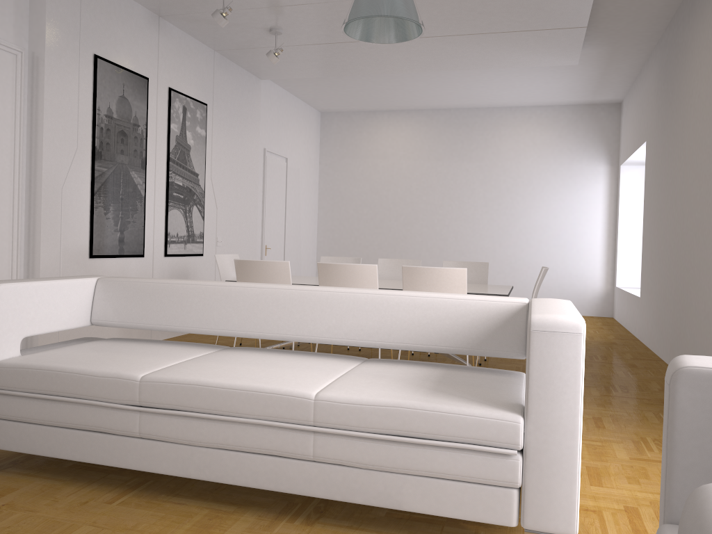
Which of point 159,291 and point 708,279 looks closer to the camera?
point 159,291

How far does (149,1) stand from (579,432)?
557cm

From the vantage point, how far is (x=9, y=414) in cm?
267

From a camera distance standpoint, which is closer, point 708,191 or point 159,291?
point 159,291

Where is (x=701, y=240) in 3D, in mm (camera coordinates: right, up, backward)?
(2771, 106, -4948)

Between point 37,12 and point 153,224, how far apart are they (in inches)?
86.2

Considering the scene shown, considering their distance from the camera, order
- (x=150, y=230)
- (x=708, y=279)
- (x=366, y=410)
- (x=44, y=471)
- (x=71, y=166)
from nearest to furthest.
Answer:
1. (x=366, y=410)
2. (x=44, y=471)
3. (x=708, y=279)
4. (x=71, y=166)
5. (x=150, y=230)

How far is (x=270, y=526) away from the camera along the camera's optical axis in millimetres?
2327

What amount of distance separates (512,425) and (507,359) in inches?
160

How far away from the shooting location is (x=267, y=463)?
7.70 ft

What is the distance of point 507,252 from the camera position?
10.6 meters

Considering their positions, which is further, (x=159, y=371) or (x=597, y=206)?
(x=597, y=206)

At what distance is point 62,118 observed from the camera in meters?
5.03

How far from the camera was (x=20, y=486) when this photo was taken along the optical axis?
2.62 meters

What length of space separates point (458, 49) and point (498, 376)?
524 cm

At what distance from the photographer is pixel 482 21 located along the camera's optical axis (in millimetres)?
6119

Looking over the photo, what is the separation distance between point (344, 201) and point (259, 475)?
919 centimetres

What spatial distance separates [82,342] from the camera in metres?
3.31

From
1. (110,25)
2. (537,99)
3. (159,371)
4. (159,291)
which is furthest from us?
(537,99)

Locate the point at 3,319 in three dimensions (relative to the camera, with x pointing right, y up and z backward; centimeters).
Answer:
(-157, -29, -275)

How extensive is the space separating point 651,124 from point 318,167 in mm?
5937

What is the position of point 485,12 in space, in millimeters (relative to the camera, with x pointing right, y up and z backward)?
(1240, 2308, -5897)

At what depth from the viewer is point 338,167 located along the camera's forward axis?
37.4 ft
